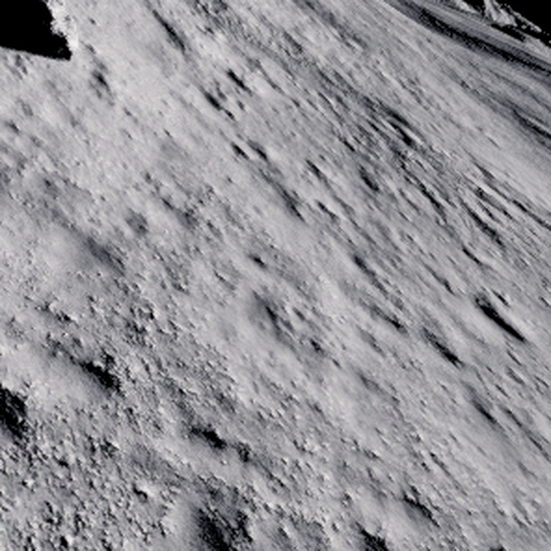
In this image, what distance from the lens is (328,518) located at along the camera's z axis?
650 cm

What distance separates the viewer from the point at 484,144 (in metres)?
30.0

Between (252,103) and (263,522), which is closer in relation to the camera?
(263,522)

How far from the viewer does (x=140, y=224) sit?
30.7 feet

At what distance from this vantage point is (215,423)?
6.86m

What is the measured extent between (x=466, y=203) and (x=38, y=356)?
16215 mm

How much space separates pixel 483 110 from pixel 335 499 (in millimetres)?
35855

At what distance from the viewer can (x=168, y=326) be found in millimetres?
7802

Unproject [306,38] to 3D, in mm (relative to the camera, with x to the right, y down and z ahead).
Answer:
(1577, -10691, 28035)

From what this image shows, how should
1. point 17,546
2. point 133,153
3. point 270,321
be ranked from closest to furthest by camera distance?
point 17,546
point 270,321
point 133,153

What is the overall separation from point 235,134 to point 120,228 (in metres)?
5.91

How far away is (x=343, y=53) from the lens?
30424 mm

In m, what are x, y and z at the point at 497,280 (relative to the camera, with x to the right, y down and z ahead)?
(5.94, 0.14, 15.24)

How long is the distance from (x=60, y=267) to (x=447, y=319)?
24.8ft

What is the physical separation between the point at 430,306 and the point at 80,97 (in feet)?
25.3

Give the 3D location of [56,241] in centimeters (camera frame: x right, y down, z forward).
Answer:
(-274, -41, 807)

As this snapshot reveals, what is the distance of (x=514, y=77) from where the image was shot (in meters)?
61.4

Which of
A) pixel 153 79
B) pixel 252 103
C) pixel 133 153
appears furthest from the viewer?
pixel 252 103

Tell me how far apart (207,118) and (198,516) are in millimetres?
10203

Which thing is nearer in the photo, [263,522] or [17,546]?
[17,546]

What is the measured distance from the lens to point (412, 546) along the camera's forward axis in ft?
22.0

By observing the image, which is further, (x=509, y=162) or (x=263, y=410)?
(x=509, y=162)

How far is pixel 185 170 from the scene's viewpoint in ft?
37.7
